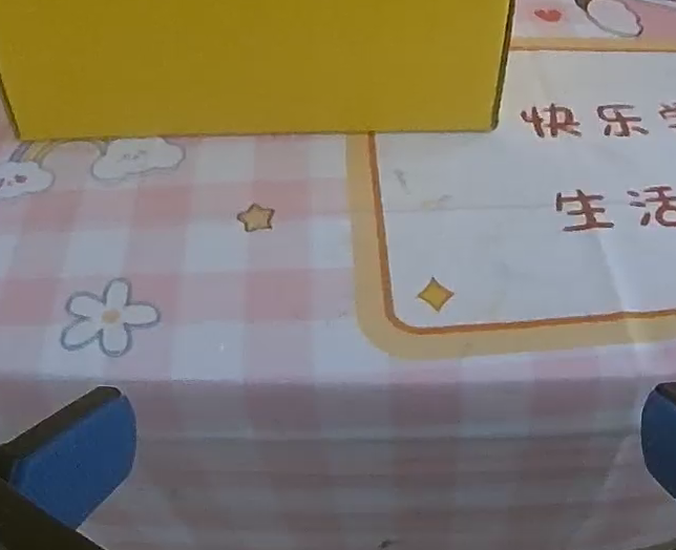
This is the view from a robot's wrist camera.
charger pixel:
Not in frame.
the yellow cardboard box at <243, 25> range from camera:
32.4 cm.
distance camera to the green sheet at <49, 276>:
Can't see any green sheet.
